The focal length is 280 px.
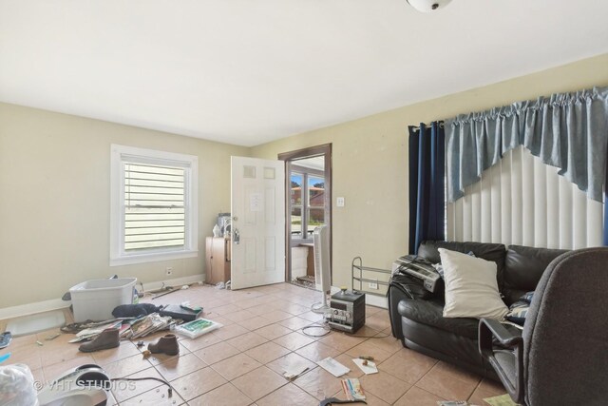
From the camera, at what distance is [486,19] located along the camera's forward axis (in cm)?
186

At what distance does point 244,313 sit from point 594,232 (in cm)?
334

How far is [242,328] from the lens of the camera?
2898mm

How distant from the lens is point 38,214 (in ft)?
11.2

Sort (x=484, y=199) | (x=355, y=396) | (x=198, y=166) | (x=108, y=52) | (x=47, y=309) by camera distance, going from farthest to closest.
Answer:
(x=198, y=166) > (x=47, y=309) > (x=484, y=199) > (x=108, y=52) > (x=355, y=396)

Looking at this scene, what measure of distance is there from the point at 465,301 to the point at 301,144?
329cm

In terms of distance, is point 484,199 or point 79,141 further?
point 79,141

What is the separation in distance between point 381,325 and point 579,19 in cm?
290

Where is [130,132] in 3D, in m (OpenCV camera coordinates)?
(-2.53, -1.03, 4.15)

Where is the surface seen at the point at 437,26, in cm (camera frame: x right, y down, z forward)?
(91, -121, 194)

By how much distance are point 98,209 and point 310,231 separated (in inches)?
144

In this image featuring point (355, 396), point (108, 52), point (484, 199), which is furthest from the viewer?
point (484, 199)

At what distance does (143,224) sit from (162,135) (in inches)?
55.7

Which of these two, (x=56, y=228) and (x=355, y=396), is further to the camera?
(x=56, y=228)

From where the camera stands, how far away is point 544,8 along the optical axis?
5.76 feet

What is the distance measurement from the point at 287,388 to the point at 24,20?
3.01m

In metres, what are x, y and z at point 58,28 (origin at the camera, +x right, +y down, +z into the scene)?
(-1.69, -1.20, 1.95)

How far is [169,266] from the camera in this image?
4.51 meters

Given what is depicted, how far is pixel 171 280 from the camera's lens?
177 inches

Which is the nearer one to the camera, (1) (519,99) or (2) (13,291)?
(1) (519,99)

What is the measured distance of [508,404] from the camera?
5.61ft

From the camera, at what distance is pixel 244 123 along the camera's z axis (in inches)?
162

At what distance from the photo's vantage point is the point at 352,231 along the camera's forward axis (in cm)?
388
